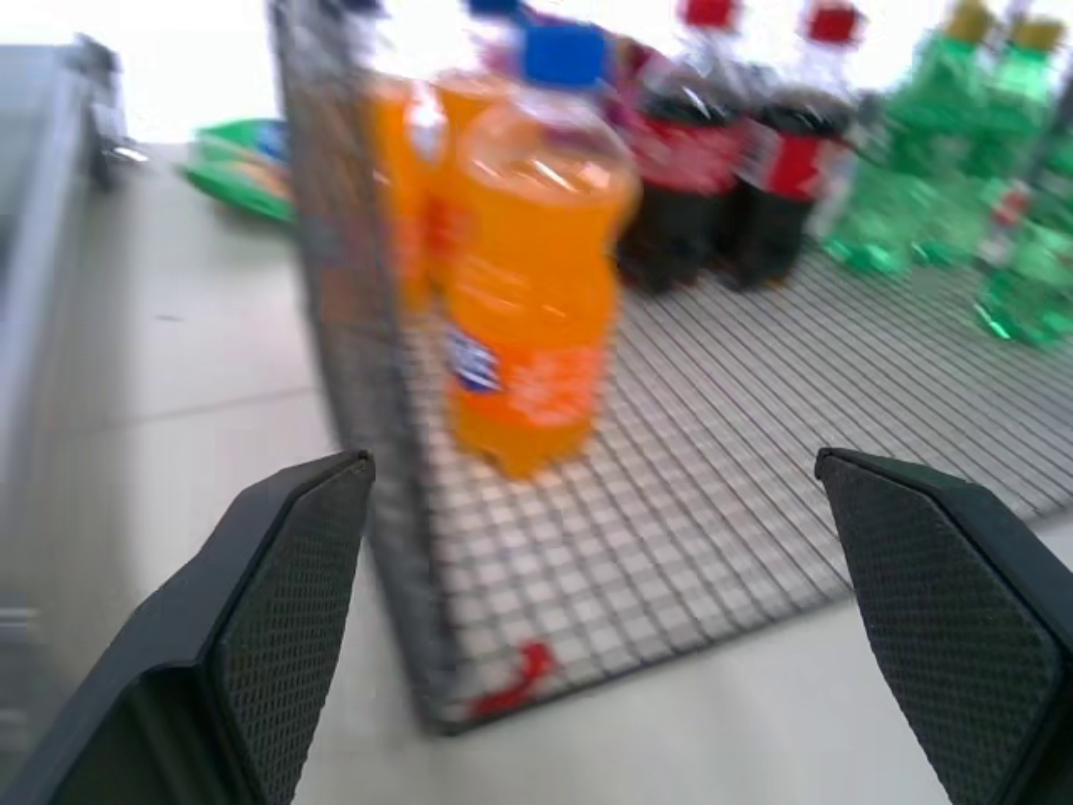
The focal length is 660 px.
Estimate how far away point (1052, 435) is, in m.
0.328
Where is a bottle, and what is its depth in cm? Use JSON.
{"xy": [688, 121], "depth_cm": 33.2}
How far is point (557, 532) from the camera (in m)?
0.251
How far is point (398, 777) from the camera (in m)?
0.176
